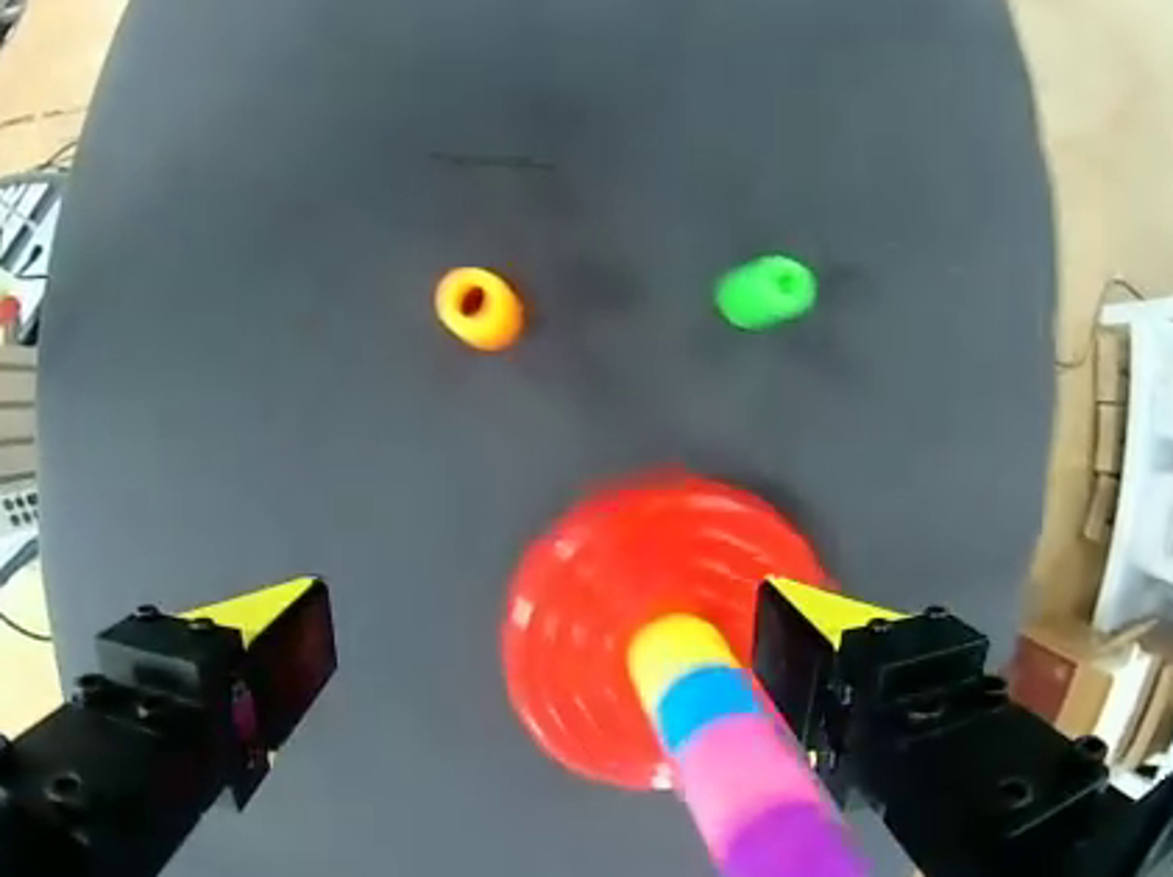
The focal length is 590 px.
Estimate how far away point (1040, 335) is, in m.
0.289
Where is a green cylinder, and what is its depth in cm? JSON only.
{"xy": [767, 290], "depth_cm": 24.0}
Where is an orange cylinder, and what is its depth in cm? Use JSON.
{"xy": [475, 302], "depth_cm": 24.2}
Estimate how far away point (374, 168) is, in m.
0.287
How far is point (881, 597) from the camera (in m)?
0.289
